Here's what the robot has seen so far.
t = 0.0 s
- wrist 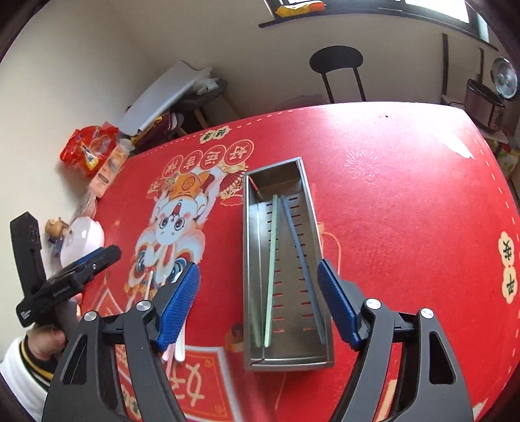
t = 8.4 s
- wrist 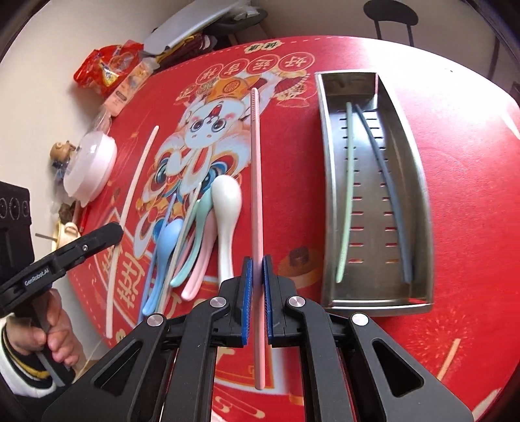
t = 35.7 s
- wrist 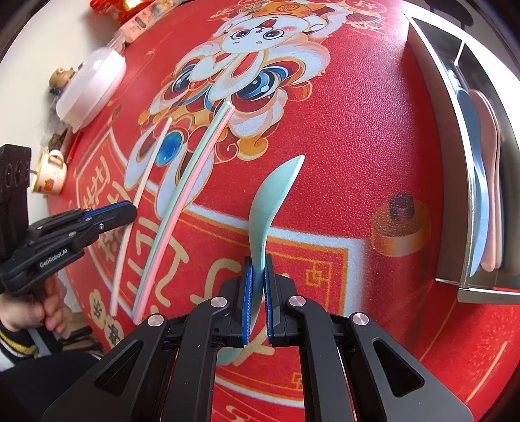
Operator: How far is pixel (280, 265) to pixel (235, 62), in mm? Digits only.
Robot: 217
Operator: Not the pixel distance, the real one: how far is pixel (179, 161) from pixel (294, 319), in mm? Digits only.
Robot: 159
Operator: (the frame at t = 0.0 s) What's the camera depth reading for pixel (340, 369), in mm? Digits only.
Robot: 167
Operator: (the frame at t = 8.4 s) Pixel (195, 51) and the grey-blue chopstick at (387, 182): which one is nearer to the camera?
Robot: grey-blue chopstick at (387, 182)
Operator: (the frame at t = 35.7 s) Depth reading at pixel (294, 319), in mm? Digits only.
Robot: 72
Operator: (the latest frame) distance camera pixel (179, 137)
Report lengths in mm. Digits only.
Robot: 178
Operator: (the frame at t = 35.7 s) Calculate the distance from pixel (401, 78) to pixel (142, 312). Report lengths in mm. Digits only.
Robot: 333
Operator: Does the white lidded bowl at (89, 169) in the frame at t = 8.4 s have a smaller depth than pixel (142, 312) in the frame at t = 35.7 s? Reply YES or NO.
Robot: NO
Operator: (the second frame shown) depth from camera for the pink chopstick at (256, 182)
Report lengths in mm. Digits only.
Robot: 128
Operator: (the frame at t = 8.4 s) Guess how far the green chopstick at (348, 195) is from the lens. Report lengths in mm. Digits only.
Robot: 193
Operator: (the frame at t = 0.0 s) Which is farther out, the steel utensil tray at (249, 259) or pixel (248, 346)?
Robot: steel utensil tray at (249, 259)
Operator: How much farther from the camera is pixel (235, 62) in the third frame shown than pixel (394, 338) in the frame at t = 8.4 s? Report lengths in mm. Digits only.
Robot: 46
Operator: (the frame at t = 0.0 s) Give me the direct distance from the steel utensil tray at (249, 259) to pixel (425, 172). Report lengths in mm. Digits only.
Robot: 312
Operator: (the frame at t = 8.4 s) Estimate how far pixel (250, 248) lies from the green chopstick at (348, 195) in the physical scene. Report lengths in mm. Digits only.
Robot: 120
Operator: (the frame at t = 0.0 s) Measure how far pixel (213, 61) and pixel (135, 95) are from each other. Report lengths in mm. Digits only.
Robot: 521
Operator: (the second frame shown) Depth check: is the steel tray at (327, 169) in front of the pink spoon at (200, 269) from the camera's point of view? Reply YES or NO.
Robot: YES
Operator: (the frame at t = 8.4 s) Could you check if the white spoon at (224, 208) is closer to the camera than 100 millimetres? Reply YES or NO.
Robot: NO
